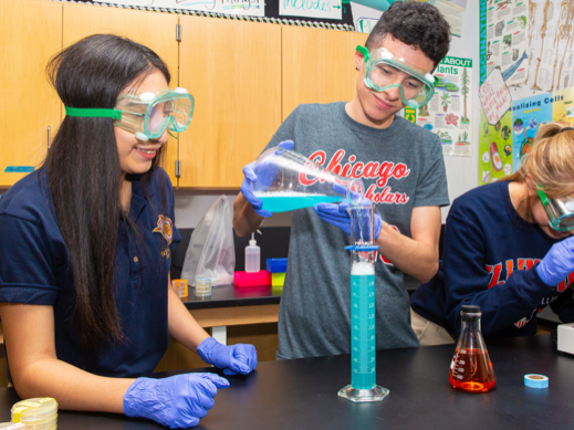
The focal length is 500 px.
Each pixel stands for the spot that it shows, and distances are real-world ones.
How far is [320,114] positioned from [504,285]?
73 cm

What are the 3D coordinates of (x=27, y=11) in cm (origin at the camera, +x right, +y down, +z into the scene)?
(-121, -95, 235)

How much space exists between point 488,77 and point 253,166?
8.66 ft

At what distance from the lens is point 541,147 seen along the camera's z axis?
139cm

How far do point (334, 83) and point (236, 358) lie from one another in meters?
1.99

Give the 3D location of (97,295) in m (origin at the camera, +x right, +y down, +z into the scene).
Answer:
(-0.40, 0.17, 1.07)

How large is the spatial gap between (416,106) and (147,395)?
107cm

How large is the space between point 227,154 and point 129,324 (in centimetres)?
154

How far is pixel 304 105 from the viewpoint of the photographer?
5.18 feet

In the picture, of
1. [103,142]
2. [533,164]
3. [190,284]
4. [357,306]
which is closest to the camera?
[357,306]

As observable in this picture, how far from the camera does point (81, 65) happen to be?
1098mm

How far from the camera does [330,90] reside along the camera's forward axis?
2.75 metres

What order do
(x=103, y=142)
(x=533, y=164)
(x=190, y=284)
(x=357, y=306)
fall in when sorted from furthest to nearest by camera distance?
(x=190, y=284), (x=533, y=164), (x=103, y=142), (x=357, y=306)

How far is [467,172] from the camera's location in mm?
3376

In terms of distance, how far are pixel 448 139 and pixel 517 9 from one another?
0.88 meters

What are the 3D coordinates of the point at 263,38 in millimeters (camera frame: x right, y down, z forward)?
(-123, -950, 2663)

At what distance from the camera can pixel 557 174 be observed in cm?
129

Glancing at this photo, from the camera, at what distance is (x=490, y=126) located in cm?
322

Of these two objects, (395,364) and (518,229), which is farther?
(518,229)

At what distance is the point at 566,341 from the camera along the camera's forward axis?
1.22 metres

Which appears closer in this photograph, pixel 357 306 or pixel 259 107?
pixel 357 306

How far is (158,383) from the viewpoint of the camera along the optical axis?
0.88 meters

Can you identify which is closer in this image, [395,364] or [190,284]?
[395,364]
